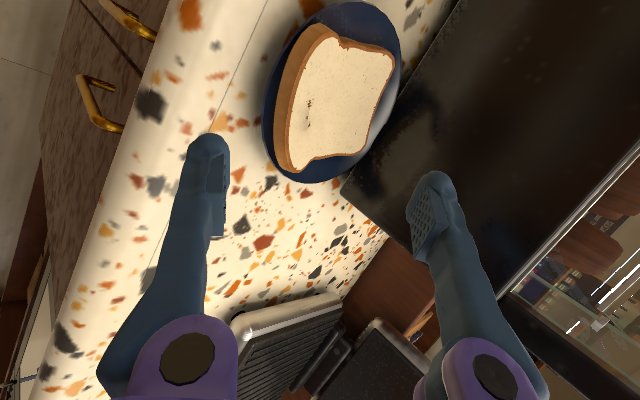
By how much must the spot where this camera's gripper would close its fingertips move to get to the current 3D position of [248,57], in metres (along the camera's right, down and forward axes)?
(-0.052, -0.087, 0.052)

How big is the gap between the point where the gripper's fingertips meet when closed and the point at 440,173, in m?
0.055

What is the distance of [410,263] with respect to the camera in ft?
1.747

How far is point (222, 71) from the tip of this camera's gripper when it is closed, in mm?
111

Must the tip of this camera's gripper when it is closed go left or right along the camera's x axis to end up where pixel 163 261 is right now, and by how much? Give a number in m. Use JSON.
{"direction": "left", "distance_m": 0.042}

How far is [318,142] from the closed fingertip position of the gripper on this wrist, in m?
0.113

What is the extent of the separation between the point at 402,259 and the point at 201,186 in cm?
50.8

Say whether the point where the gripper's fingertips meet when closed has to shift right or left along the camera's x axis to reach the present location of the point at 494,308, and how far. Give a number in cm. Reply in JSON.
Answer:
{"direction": "right", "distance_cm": 4.7}

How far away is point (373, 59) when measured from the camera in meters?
0.224

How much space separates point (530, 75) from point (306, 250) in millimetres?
307

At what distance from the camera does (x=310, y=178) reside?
27.1cm

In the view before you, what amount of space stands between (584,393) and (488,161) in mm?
175

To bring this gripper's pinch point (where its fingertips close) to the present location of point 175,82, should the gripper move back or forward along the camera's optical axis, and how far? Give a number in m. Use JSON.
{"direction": "forward", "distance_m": 0.036}

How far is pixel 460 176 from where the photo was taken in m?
0.243

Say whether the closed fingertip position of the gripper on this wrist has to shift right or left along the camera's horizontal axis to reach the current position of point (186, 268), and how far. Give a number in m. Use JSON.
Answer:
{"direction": "left", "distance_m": 0.036}

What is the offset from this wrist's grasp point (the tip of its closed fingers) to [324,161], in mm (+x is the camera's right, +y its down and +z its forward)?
(2, -28, 141)

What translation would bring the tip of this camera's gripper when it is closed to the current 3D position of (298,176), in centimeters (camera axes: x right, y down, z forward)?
(-2.3, -1.2, 12.3)

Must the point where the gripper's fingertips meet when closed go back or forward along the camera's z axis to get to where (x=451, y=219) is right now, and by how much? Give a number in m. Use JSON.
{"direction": "back", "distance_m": 0.025}

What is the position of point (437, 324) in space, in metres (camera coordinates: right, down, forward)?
(1.629, 1.726, 3.779)

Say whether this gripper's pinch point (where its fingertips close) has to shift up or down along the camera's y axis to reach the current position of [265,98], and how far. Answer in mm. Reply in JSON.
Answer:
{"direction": "up", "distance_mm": 60}
